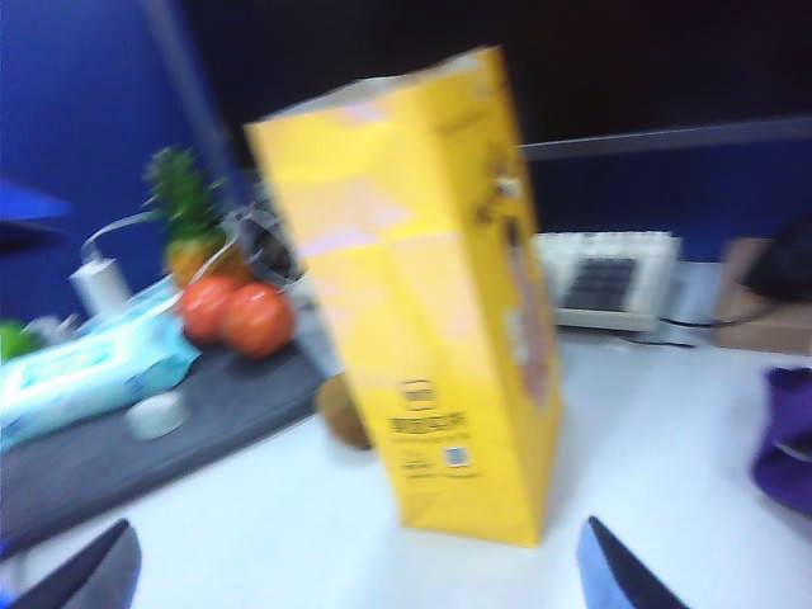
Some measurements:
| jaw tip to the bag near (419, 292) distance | 20.7 cm |
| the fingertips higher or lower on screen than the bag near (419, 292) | lower |
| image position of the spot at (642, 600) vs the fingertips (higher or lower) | lower |
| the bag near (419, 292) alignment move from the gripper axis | right: 0.8 cm, then down: 7.0 cm |
